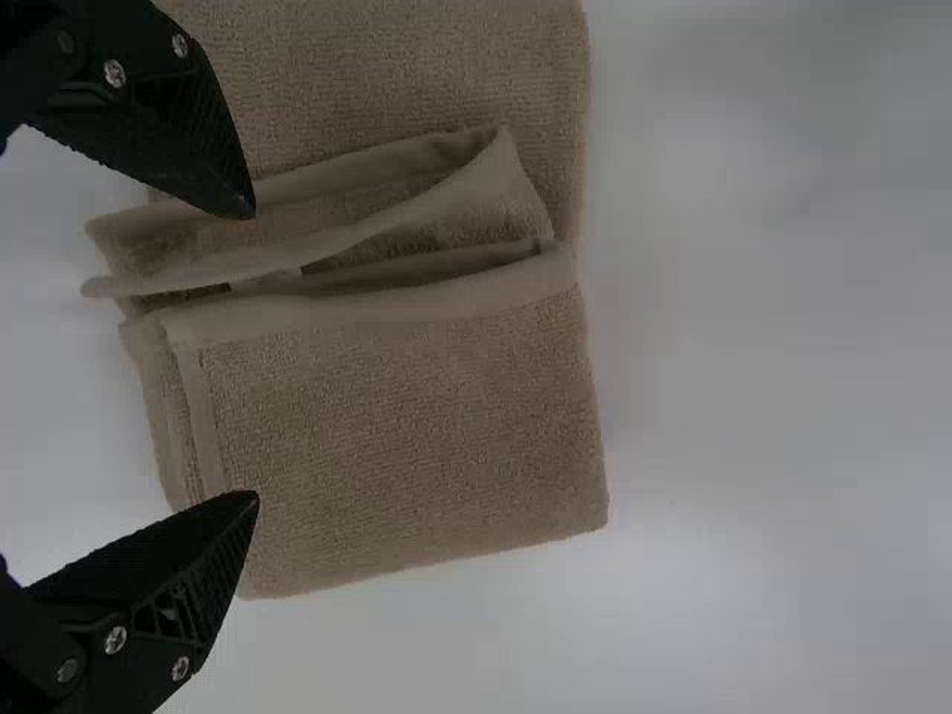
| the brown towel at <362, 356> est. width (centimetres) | 18 |
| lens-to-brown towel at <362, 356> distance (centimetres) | 24 |
